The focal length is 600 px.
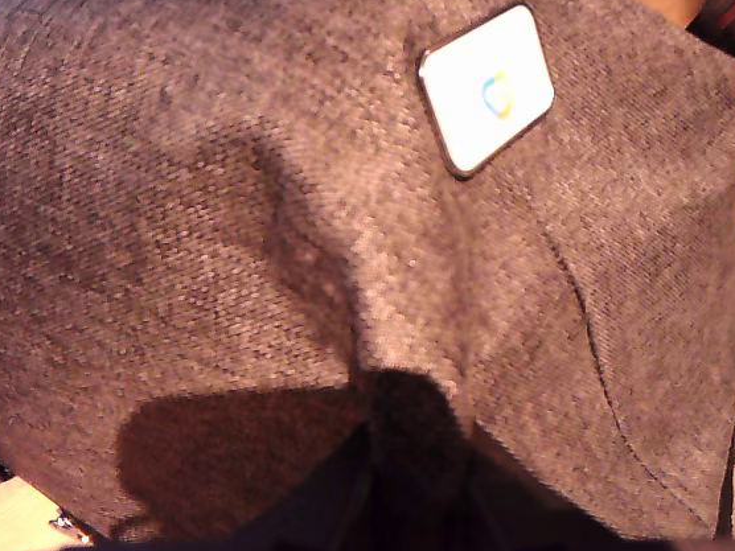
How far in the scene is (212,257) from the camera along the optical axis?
11.5cm

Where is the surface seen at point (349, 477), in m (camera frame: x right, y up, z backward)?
(-0.003, -0.033, -0.097)

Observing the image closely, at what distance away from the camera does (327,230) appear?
4.11 inches

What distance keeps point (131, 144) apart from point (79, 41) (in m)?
0.021

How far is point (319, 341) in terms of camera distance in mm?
114

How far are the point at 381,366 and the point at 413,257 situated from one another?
0.021 m

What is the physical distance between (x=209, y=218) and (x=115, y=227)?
1.7 centimetres

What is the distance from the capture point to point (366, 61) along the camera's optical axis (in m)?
0.113

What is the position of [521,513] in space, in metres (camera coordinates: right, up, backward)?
(0.022, -0.034, -0.083)

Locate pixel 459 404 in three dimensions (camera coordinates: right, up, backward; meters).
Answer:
(0.016, -0.023, -0.104)

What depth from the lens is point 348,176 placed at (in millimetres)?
106

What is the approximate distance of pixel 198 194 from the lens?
0.110 metres

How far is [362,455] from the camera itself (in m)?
0.105

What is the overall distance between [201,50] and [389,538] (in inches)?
3.73

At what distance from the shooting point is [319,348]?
0.114m

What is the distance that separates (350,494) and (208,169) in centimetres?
6.1

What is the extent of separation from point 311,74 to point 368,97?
1.1cm

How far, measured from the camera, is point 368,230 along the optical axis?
0.105 m
